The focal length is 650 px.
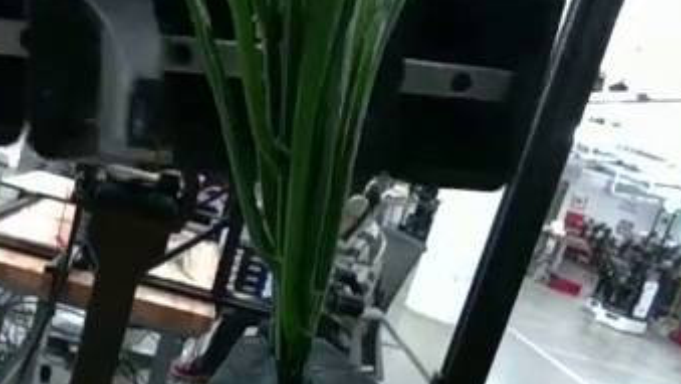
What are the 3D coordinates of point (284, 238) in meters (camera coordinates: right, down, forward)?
(-0.009, 0.008, 0.106)

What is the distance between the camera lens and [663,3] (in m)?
4.458

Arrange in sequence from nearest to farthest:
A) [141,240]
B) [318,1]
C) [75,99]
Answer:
[318,1], [75,99], [141,240]

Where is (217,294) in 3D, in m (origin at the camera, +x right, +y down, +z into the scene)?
(-0.339, 0.281, 1.750)

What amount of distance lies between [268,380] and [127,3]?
120mm

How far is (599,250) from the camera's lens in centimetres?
518.6

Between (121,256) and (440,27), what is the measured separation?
1.425 ft

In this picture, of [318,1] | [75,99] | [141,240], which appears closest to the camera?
[318,1]

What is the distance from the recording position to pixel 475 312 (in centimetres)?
60.0

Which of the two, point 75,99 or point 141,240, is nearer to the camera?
point 75,99

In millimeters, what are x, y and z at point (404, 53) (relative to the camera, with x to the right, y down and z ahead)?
(18, -41, 206)

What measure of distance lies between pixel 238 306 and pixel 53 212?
0.802 m

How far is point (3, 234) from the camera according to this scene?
167.4cm

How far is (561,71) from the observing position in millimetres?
593

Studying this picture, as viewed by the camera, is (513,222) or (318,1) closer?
(318,1)

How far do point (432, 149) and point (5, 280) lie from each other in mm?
1572

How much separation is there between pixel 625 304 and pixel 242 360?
5.559 m

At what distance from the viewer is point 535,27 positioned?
0.204 meters

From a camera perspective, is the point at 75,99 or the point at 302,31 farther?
the point at 75,99

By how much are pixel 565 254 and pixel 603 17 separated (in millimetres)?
4885

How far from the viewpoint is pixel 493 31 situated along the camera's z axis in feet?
0.669

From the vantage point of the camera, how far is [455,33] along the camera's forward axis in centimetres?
20.4

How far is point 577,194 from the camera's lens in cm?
514.6
